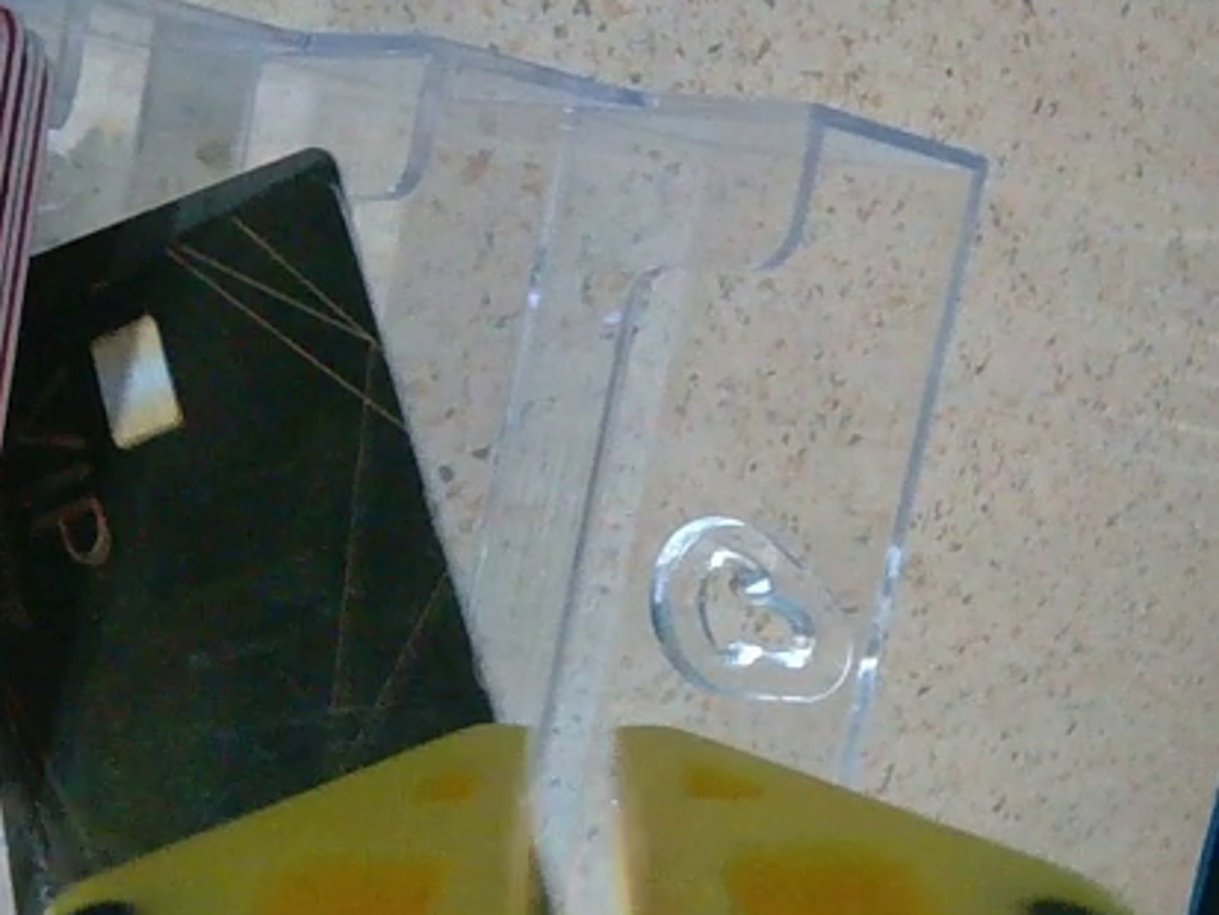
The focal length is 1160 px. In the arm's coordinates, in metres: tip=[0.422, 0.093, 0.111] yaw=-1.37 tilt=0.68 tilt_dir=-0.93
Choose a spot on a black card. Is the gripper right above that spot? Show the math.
Black card: at (219, 612)
Spot straight below the gripper: (488, 718)
Gap right in the picture ≈ -0.018 m
Gap up in the picture ≈ 0.009 m
Picture right, in the arm's axes = (cos(yaw), sin(yaw)) = (cos(-1.37), sin(-1.37)) = (0.199, -0.980)
Picture up, in the arm's axes = (-sin(yaw), cos(yaw)) = (0.980, 0.199)
Move = gap right · picture right + gap up · picture up = -0.018 · (0.199, -0.980) + 0.009 · (0.980, 0.199) = (0.005, 0.019) m
Goal = tip + move = (0.422, 0.093) + (0.005, 0.019) = (0.427, 0.112) m
Distance to move = √(0.005² + 0.019²) = 0.01965 m
Lined up (within 0.02 m)? 0.01965 < 0.02, so yes
